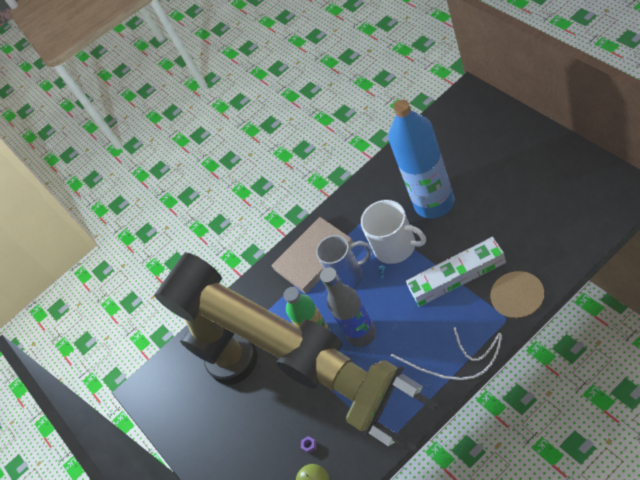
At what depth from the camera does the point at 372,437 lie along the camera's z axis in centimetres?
168.2

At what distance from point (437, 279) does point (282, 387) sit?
0.374 m

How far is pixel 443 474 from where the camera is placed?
226.0 centimetres

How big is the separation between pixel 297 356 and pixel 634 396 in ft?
3.570

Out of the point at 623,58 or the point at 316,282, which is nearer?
the point at 316,282

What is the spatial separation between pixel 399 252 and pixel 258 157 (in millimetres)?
1291

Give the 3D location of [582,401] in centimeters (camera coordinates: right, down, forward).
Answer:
(65.4, 40.2, 225.6)

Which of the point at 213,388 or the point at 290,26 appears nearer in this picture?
the point at 213,388

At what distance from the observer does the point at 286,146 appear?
3038 millimetres

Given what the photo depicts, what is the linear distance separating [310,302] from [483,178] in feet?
1.590

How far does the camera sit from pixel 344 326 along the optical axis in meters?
1.728

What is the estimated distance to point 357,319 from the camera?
1.714 metres

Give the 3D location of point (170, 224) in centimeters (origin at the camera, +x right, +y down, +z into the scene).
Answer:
(-49.6, -5.1, 300.2)

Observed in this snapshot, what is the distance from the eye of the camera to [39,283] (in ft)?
9.757

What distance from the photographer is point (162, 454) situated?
5.894 ft

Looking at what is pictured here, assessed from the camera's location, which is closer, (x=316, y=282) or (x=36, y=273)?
(x=316, y=282)

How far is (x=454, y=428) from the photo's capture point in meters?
2.317
